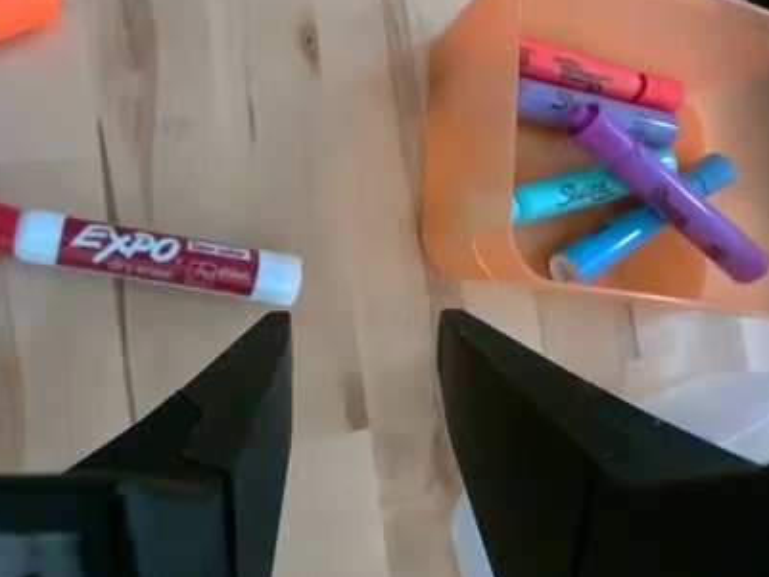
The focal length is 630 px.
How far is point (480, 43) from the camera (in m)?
0.23
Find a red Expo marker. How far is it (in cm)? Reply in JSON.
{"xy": [114, 252], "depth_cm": 19.7}
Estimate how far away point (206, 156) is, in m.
0.23
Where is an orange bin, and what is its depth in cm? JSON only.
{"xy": [476, 184], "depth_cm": 21.5}
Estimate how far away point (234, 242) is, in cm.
23.0
